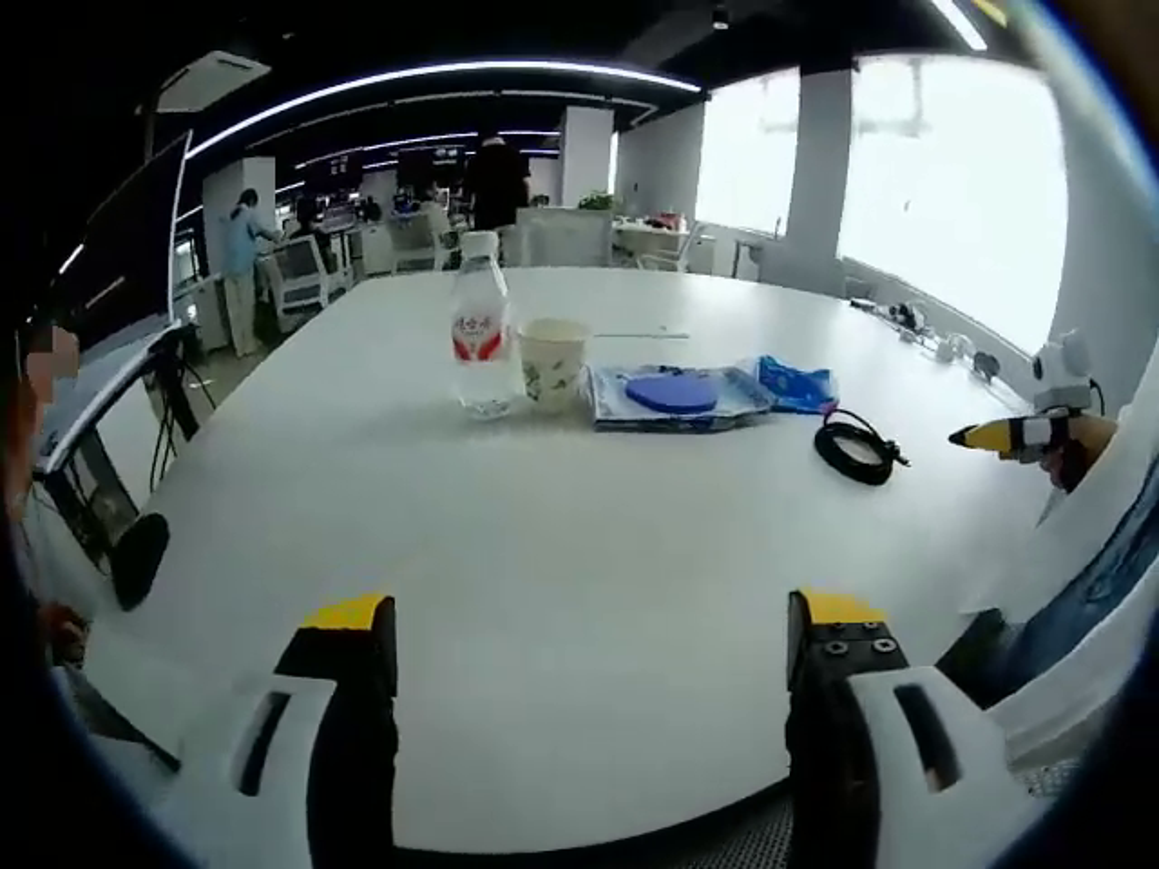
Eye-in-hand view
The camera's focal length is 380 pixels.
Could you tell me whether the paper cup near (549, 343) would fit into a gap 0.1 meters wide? yes
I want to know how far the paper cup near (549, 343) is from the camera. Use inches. approx. 13.2 inches
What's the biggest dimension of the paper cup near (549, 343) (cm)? approx. 9.6 centimeters
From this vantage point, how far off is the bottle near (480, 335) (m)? approx. 0.318 meters
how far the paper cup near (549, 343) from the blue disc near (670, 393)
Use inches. approx. 6.0 inches
